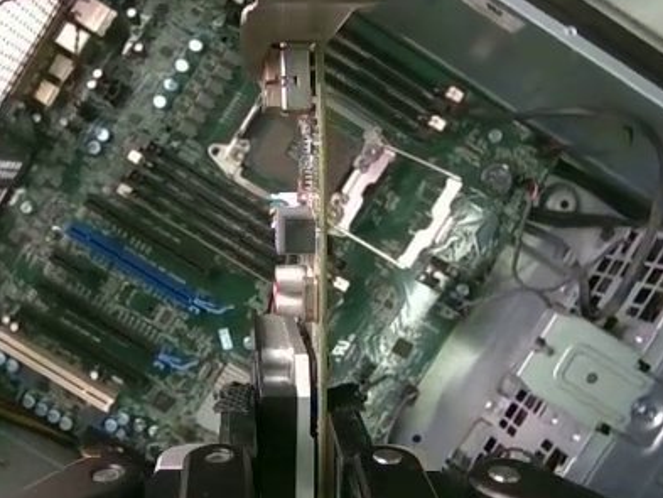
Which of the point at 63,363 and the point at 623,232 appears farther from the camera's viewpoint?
the point at 623,232

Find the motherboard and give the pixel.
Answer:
(137, 169)

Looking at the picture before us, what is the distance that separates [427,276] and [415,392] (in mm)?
74

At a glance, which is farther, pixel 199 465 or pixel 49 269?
pixel 49 269

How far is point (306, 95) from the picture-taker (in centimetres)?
14.0

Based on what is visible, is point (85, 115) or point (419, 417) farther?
point (419, 417)

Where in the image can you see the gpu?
[296, 304]

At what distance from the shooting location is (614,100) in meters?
0.328

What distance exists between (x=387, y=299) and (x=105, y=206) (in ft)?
0.624

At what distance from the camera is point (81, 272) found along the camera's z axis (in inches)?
16.00

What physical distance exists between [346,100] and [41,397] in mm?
274

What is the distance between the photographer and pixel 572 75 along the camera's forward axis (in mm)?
328

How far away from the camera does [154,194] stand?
410 mm

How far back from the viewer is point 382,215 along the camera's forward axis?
1.427 feet

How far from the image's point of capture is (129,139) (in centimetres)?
40.6

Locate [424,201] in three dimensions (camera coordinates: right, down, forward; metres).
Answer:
(0.059, -0.031, 0.438)

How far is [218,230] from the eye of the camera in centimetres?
41.8

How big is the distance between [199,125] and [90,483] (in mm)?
340

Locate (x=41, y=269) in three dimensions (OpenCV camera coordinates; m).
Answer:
(-0.185, 0.013, 0.407)

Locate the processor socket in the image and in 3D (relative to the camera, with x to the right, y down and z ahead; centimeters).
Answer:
(388, 203), at (3.6, -3.0, 43.5)
